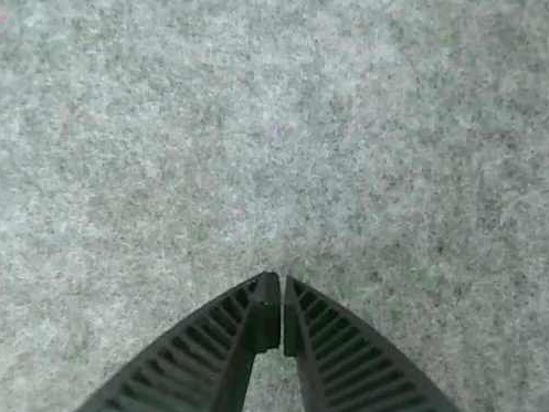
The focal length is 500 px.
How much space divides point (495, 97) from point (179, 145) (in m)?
0.10

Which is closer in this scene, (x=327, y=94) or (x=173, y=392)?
(x=173, y=392)

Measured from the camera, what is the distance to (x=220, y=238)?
0.16 meters

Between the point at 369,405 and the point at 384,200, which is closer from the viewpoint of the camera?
the point at 369,405

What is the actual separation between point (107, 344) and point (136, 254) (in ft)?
0.09

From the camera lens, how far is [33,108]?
6.49 inches

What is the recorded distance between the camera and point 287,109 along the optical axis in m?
0.16

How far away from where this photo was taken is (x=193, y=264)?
0.529 ft

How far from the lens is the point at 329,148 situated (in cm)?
16.1

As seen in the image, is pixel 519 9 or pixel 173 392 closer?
pixel 173 392

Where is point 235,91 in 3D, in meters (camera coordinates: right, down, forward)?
(-0.013, -0.038, 0.163)

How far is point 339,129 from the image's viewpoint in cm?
16.1

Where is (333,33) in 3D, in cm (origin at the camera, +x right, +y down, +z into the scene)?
(1.9, -5.7, 16.2)

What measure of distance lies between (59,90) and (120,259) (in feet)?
0.19

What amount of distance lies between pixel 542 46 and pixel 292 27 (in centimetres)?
8.3

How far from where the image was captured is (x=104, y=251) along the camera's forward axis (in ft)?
0.53

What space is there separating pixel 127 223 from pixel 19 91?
55 mm

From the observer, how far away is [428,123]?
0.523ft

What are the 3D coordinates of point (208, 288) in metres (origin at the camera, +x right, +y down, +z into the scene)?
(-0.021, 0.026, 0.161)

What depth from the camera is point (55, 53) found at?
6.53 inches
